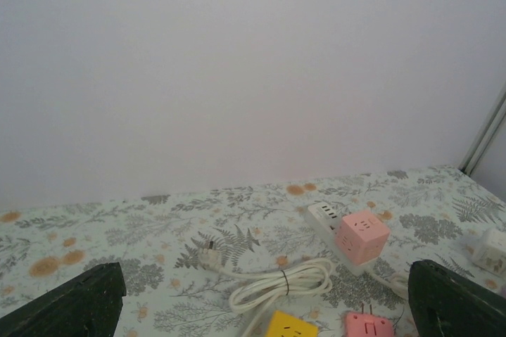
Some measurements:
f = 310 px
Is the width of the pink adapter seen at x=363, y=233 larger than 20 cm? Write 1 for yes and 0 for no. 0
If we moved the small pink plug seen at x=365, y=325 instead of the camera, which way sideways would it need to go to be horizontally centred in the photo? left
